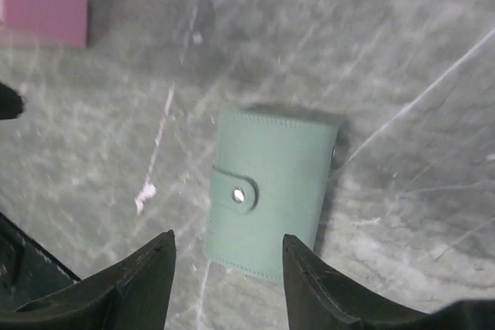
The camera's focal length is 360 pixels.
If the photo were rotated a quarter turn counterclockwise, would the pink box at 10,22 end up nearer the top or bottom?
=> bottom
Hooking the pink box at 10,22 and towing it leftward across the picture would take it which way, toward the centre or away from the centre?
=> away from the centre
